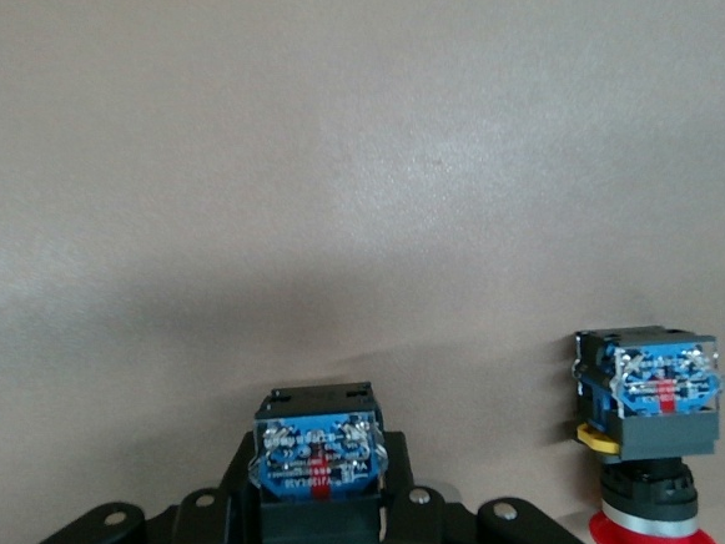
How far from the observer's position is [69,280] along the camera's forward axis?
0.171 meters

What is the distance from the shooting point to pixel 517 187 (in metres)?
0.174

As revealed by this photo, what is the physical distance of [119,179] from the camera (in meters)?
0.169

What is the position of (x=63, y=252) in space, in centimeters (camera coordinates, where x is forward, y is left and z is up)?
(17.0, 10.7, 0.7)

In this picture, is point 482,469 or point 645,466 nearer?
point 645,466

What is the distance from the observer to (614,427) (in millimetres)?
156

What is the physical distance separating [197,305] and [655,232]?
0.169m

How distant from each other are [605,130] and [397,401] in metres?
0.123

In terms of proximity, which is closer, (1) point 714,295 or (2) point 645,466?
(2) point 645,466

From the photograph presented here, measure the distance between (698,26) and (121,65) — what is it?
20.1 centimetres

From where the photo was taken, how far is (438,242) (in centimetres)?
17.4

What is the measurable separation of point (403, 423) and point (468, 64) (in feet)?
0.430

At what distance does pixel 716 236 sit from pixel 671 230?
17mm

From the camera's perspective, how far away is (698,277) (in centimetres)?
17.9

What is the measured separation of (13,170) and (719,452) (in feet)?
0.924

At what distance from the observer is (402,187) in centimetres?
17.2

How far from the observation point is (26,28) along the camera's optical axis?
0.536 ft

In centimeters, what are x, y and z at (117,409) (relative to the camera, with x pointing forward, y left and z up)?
(17.5, 9.1, -5.1)

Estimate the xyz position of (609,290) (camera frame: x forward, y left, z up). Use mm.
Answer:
(178, -91, -7)

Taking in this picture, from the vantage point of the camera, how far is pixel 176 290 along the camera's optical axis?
17.3 cm
